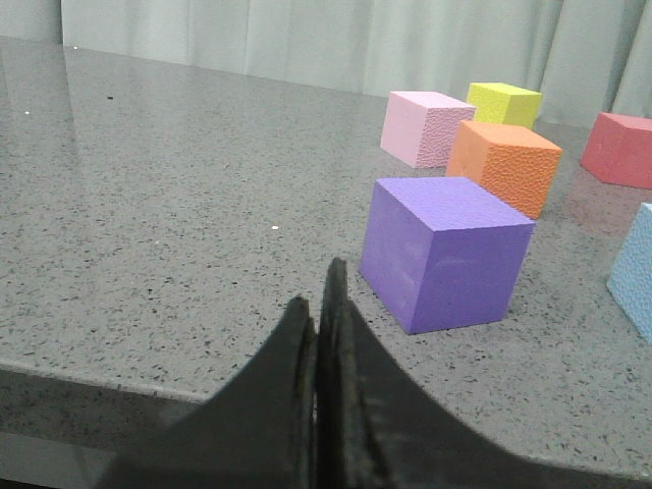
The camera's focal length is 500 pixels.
Depth-wise, which is further back, the spot at pixel x=331, y=256 or the spot at pixel x=500, y=283?
The spot at pixel x=331, y=256

depth of the spot at pixel x=607, y=406
222 mm

Guess how far the purple cube at x=445, y=251 is from the lens.
231 mm

Give me the direct distance from the purple cube at x=445, y=251 to the spot at pixel x=607, y=406.
97 mm

Of the two, the spot at pixel x=44, y=220 and the spot at pixel x=87, y=45, which is closest to the camera?
The spot at pixel x=44, y=220

Find the distance between the spot at pixel x=457, y=230 and the camera.
229 mm

What's the distance to the spot at pixel x=563, y=297 from the camera position?
301 mm

